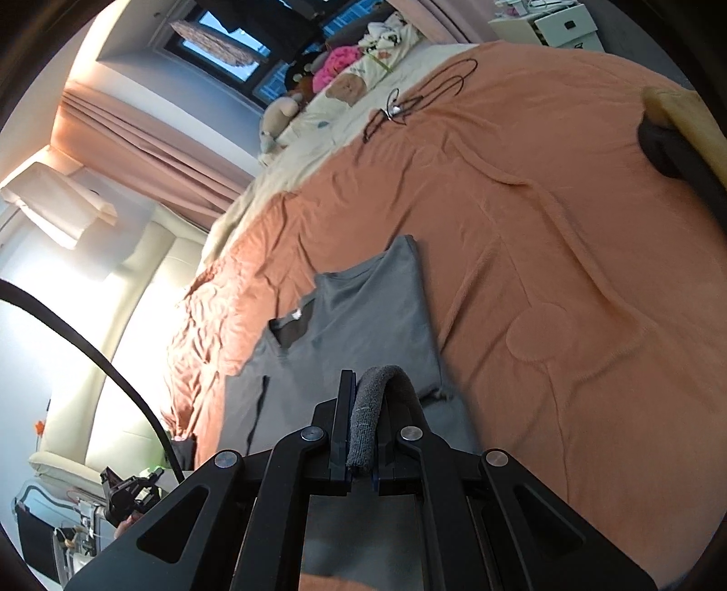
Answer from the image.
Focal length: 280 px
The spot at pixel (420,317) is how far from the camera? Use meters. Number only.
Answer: 0.270
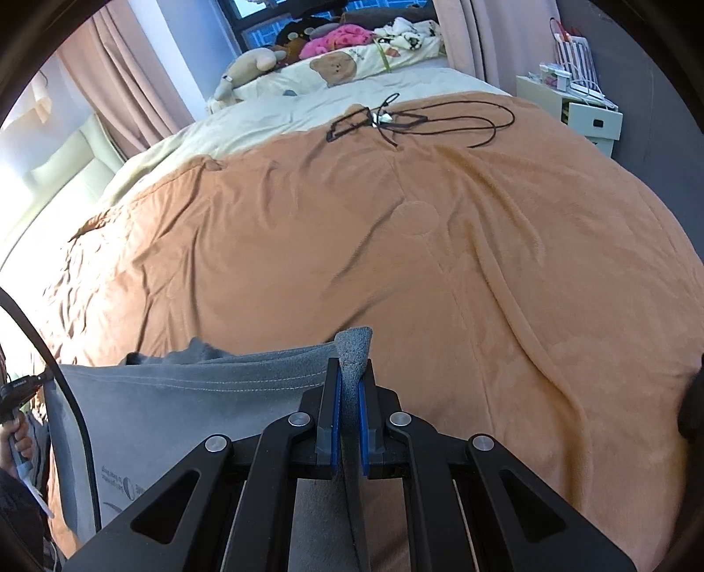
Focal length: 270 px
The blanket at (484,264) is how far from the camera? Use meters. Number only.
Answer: 0.278
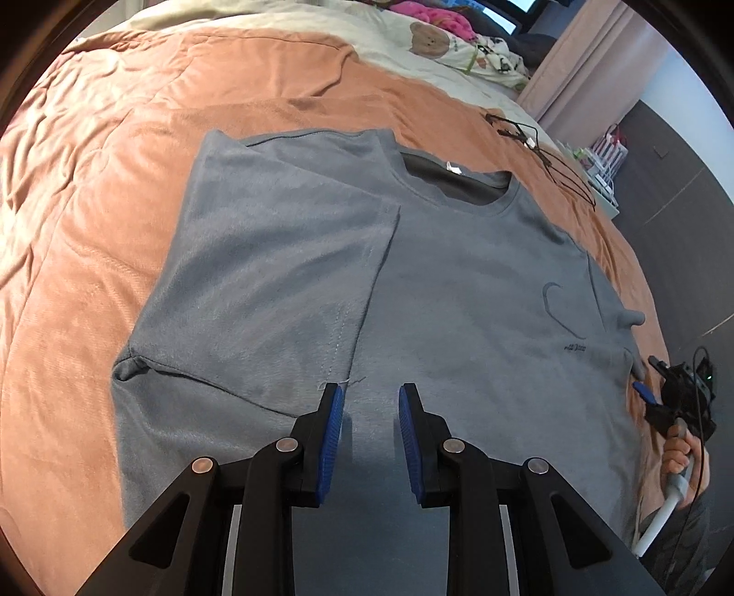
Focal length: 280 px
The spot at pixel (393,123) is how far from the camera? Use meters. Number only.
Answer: 0.326
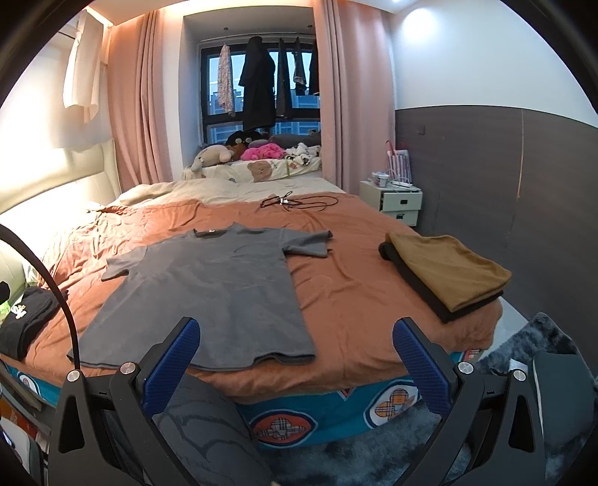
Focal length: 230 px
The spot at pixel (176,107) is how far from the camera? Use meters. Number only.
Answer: 1.450
